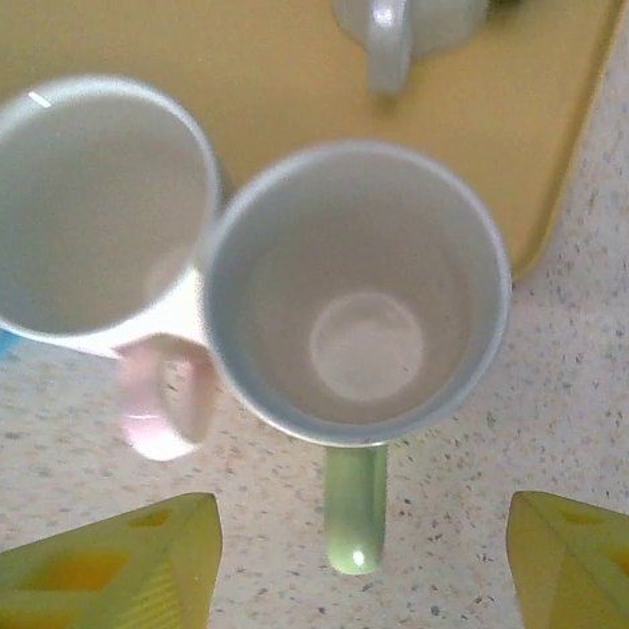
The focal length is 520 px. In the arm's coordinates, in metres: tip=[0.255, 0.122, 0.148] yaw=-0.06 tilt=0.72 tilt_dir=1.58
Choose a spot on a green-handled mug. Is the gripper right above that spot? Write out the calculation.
Green-handled mug: at (360, 300)
Going straight down, the gripper lands at: (372, 501)
Error right in the picture ≈ -0.009 m
Error up in the picture ≈ 0.083 m
Picture right, in the arm's axes = (cos(yaw), sin(yaw)) = (cos(-0.06), sin(-0.06)) = (0.998, -0.060)
Picture up, in the arm's axes = (-sin(yaw), cos(yaw)) = (0.060, 0.998)
Move = error right · picture right + error up · picture up = -0.009 · (0.998, -0.060) + 0.083 · (0.060, 0.998) = (-0.004, 0.083) m
Goal = tip + move = (0.255, 0.122) + (-0.004, 0.083) = (0.251, 0.205) m
Length of the move = √((-0.004)² + 0.083²) = 0.083 m
Lined up (within 0.02 m)? 0.083 ≥ 0.02, so no
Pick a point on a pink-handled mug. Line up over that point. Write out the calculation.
Pink-handled mug: at (80, 213)
Going straight down, the gripper lands at: (372, 501)
Error right in the picture ≈ -0.110 m
Error up in the picture ≈ 0.101 m
Picture right, in the arm's axes = (cos(yaw), sin(yaw)) = (cos(-0.06), sin(-0.06)) = (0.998, -0.060)
Picture up, in the arm's axes = (-sin(yaw), cos(yaw)) = (0.060, 0.998)
Move = error right · picture right + error up · picture up = -0.110 · (0.998, -0.060) + 0.101 · (0.060, 0.998) = (-0.104, 0.107) m
Goal = tip + move = (0.255, 0.122) + (-0.104, 0.107) = (0.151, 0.229) m
Length of the move = √((-0.104)² + 0.107²) = 0.149 m
Lined up before moving (within 0.02 m)? 0.149 ≥ 0.02, so no
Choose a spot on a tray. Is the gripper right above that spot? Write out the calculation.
Tray: at (261, 55)
Going straight down, the gripper lands at: (372, 501)
Error right in the picture ≈ -0.058 m
Error up in the picture ≈ 0.215 m
Picture right, in the arm's axes = (cos(yaw), sin(yaw)) = (cos(-0.06), sin(-0.06)) = (0.998, -0.060)
Picture up, in the arm's axes = (-sin(yaw), cos(yaw)) = (0.060, 0.998)
Move = error right · picture right + error up · picture up = -0.058 · (0.998, -0.060) + 0.215 · (0.060, 0.998) = (-0.045, 0.218) m
Goal = tip + move = (0.255, 0.122) + (-0.045, 0.218) = (0.210, 0.340) m
Length of the move = √((-0.045)² + 0.218²) = 0.223 m
Lined up (within 0.02 m)? 0.223 ≥ 0.02, so no
